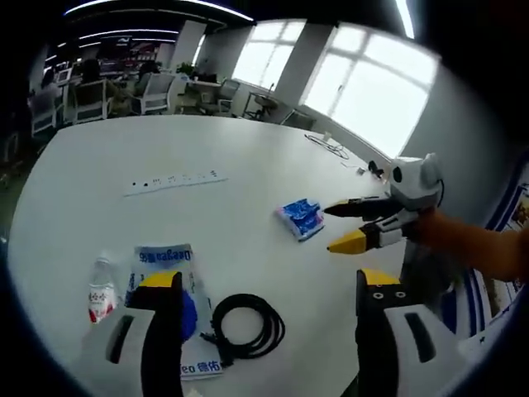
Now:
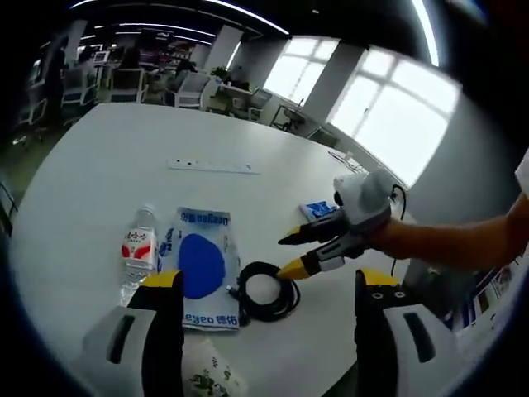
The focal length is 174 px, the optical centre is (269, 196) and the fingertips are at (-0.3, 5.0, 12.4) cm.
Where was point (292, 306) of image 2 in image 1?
[277, 340]
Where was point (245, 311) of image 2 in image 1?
[226, 354]
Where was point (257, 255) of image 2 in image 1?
[230, 287]
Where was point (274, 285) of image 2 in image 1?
[255, 318]
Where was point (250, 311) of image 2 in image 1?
[230, 354]
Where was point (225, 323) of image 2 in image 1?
[207, 370]
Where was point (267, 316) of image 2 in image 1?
[251, 353]
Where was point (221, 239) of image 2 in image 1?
[187, 277]
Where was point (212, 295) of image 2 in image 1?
[187, 343]
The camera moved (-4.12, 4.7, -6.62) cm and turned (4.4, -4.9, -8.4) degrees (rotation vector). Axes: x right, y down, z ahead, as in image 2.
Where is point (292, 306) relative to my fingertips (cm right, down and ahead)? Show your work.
In image 1: (277, 340)
Lens distortion: too large to triangulate
Depth by eye ~ 24.6 cm
Right of the camera ~ 3.8 cm
Down from the camera ~ 18.2 cm
From the fingertips = (right, down, depth) - fingertips = (3.8, 18.2, 24.6) - (-0.3, 5.0, 12.4) = (4.1, 13.2, 12.2) cm
Would the fingertips close on that exact spot? no
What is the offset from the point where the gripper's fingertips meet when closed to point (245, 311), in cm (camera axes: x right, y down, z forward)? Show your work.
In image 1: (226, 354)
Lens distortion: too large to triangulate
Depth by eye ~ 21.0 cm
Right of the camera ~ -3.5 cm
Down from the camera ~ 16.5 cm
From the fingertips = (right, down, depth) - fingertips = (-3.5, 16.5, 21.0) - (-0.3, 5.0, 12.4) = (-3.2, 11.5, 8.6) cm
Would the fingertips close on that exact spot? no
